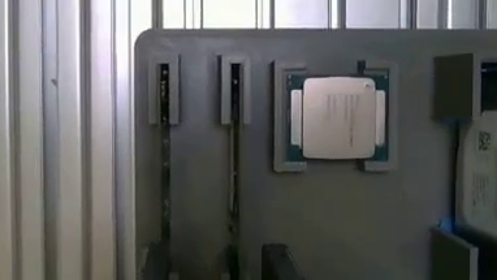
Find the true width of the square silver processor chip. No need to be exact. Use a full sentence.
The real-world width of the square silver processor chip is close to 4 cm.
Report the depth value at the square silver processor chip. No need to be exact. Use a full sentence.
From the viewpoint of this photo, the square silver processor chip is 26 cm away.
